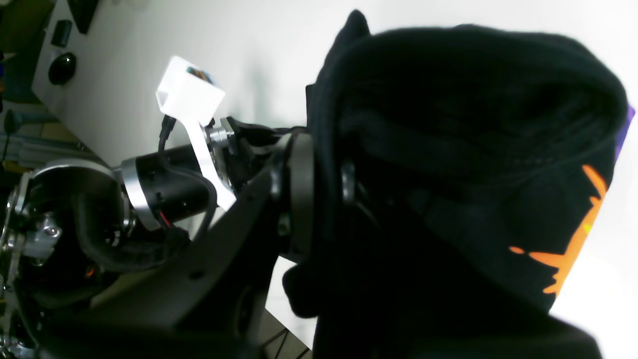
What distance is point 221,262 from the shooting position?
2.37 inches
